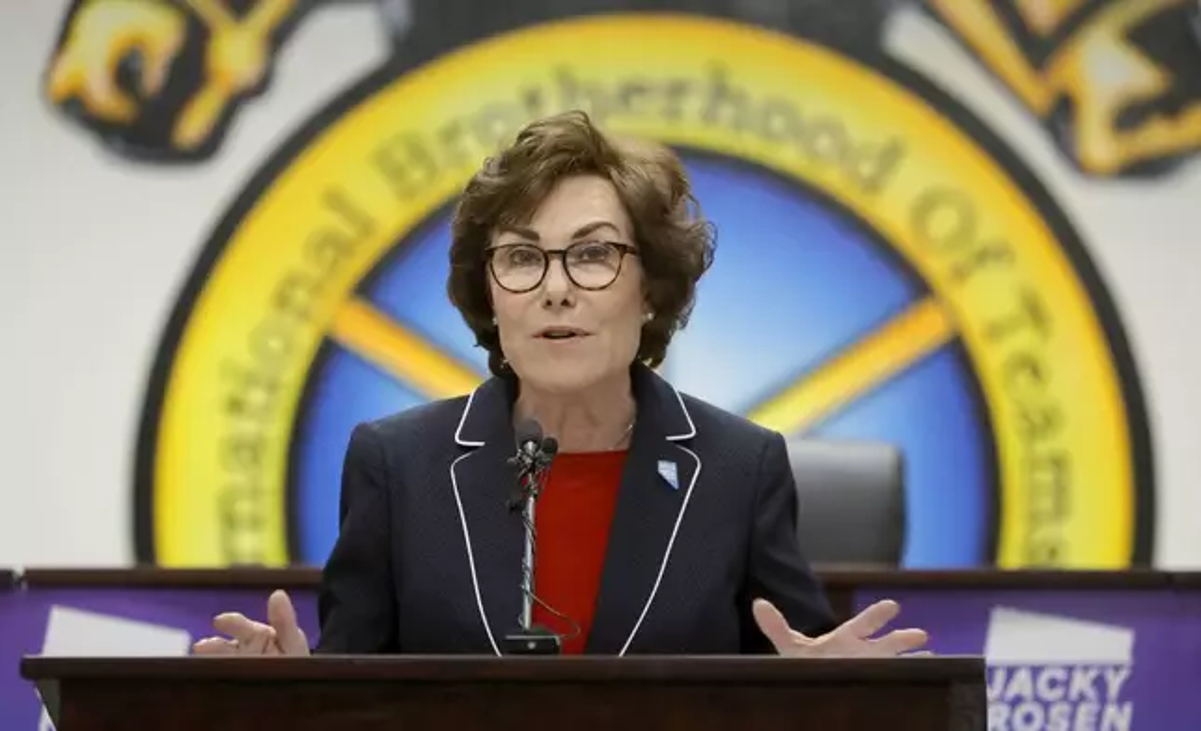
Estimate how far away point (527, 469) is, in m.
5.644
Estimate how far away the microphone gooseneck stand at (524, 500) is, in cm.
563.9
